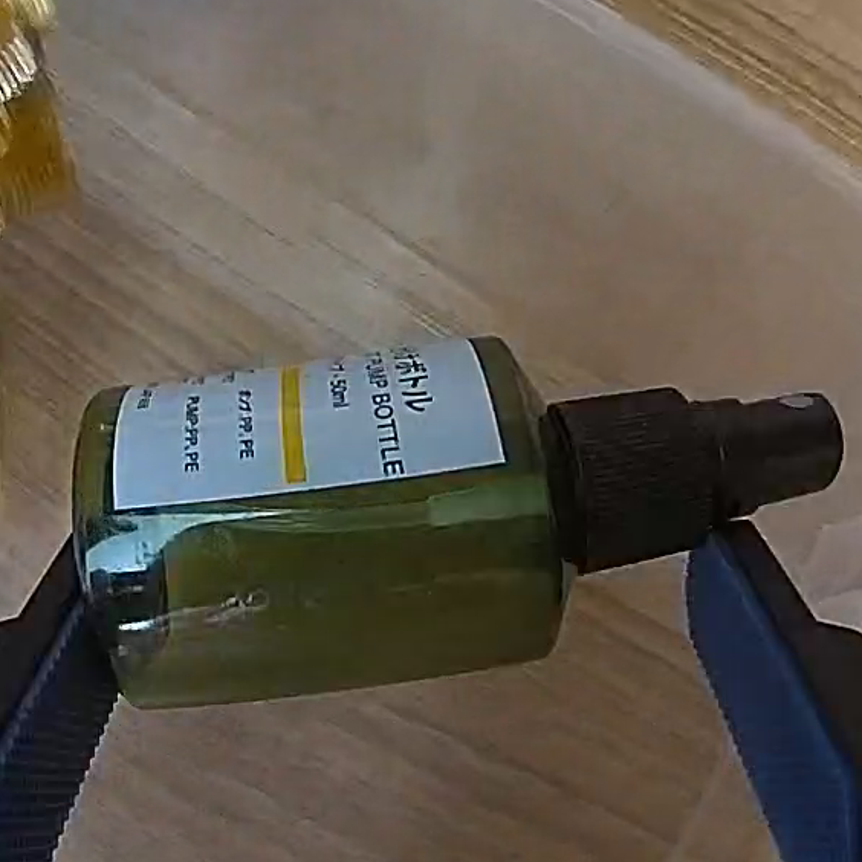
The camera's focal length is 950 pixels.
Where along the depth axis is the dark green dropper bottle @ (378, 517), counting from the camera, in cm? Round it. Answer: I'd say 9 centimeters.
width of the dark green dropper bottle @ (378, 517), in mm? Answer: Close to 37 millimeters.
